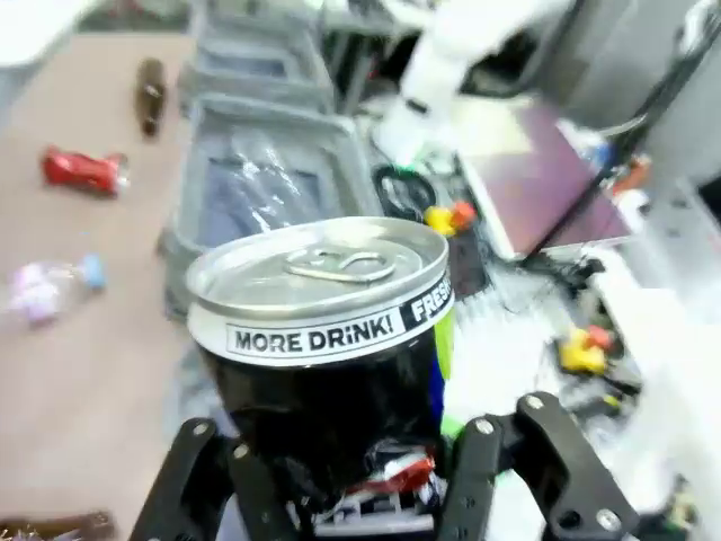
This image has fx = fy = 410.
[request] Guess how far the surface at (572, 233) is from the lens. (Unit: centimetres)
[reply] 82.6 centimetres
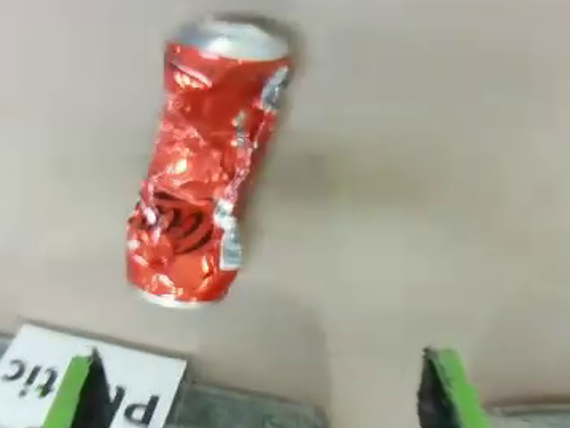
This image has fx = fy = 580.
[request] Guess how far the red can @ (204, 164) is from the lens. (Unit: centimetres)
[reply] 24.6 centimetres
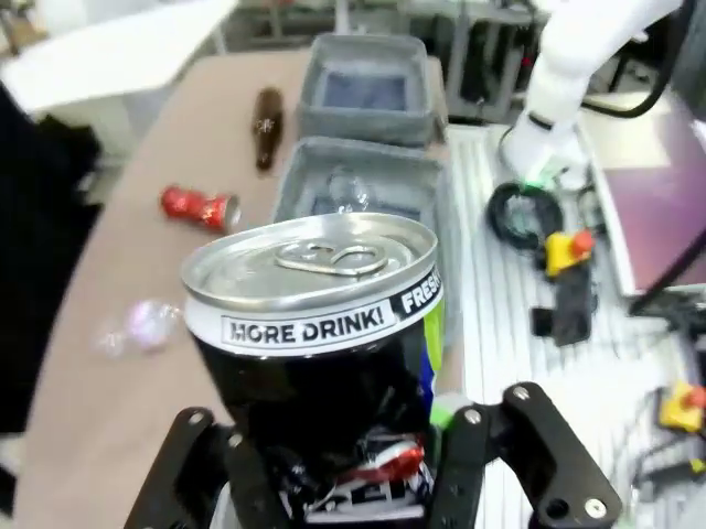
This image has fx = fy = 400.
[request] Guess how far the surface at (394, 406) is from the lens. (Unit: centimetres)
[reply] 9.6 centimetres
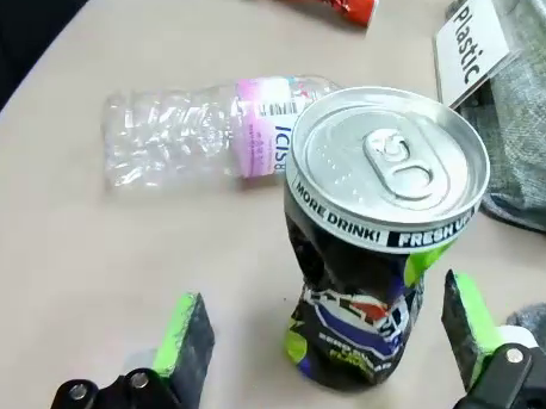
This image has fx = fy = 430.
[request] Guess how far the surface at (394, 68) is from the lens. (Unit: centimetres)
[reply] 33.4 centimetres
